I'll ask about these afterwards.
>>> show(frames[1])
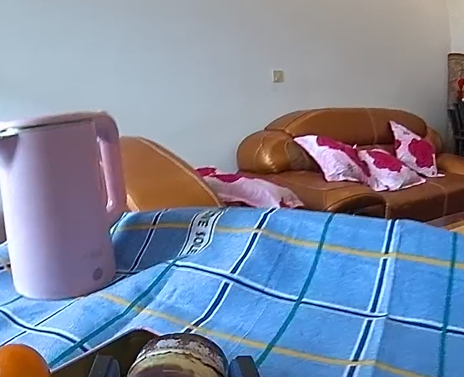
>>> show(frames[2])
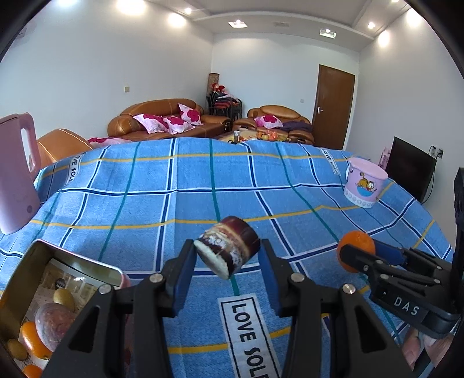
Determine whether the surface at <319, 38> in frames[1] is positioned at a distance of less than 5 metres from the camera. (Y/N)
Y.
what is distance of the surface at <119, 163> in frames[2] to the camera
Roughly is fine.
0.30 metres or so.
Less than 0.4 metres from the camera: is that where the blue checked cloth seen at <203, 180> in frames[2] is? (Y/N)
Y.
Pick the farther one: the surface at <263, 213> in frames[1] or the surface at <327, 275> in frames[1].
The surface at <263, 213> in frames[1] is farther.
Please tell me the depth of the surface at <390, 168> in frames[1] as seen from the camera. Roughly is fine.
Roughly 2.49 metres.
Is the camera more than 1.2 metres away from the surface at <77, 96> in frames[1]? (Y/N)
Y.
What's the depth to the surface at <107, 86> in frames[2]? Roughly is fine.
I'd estimate 1.62 metres.
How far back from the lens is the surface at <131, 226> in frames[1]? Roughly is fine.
0.57 metres from the camera.
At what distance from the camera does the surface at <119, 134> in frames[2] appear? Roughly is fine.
Close to 1.84 metres.
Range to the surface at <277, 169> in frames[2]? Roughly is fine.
The camera is 0.36 metres from the surface at <277, 169> in frames[2].
